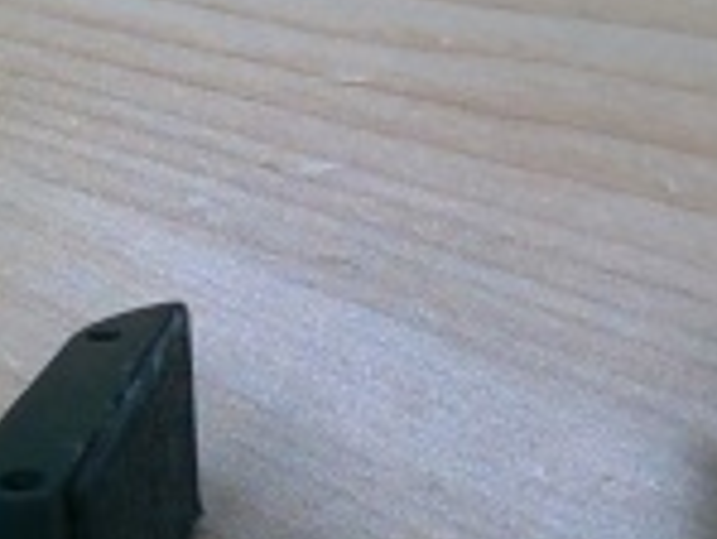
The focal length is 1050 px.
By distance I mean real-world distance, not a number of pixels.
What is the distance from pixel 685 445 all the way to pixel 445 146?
4.7 centimetres

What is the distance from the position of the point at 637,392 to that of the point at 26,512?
0.069 m

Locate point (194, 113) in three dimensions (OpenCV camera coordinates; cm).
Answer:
(-2.0, -2.0, 13.5)

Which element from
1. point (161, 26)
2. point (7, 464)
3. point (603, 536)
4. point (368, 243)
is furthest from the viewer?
point (161, 26)

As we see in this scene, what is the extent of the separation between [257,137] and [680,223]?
5.3 cm

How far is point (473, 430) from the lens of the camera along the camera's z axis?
109mm

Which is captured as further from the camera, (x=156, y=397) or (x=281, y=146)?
(x=281, y=146)

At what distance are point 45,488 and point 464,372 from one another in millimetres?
58

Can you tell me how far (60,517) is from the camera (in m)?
0.064

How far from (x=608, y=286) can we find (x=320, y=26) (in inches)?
2.11

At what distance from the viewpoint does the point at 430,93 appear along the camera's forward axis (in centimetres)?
13.5

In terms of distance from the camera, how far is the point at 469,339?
11.5 centimetres

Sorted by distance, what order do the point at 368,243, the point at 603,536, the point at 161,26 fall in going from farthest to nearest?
the point at 161,26
the point at 368,243
the point at 603,536

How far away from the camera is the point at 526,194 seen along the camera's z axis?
126 millimetres

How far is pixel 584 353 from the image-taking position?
11.4 cm

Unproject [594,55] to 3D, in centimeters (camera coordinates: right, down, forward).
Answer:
(3.1, -2.8, 13.8)

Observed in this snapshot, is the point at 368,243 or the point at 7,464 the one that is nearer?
the point at 7,464

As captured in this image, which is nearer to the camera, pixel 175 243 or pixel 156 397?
pixel 156 397

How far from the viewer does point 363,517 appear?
10.5 cm

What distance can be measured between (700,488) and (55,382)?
6.5 centimetres

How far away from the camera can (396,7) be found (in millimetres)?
144

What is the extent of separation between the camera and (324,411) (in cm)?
11.1

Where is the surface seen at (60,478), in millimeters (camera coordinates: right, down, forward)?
(-19, 13, 66)
